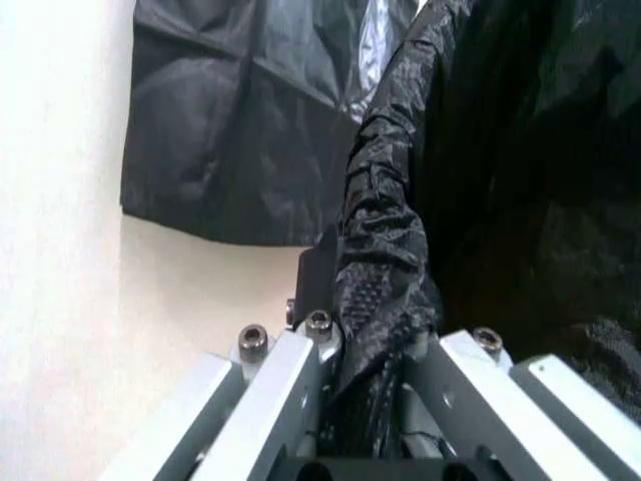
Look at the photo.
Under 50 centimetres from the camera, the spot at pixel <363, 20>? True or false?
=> True.
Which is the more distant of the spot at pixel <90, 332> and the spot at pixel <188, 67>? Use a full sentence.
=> Between the spot at pixel <90, 332> and the spot at pixel <188, 67>, the greater distance from the camera belongs to the spot at pixel <90, 332>.
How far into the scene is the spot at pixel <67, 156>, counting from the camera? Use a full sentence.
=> Seen from the camera, the spot at pixel <67, 156> lies at a depth of 28.4 centimetres.
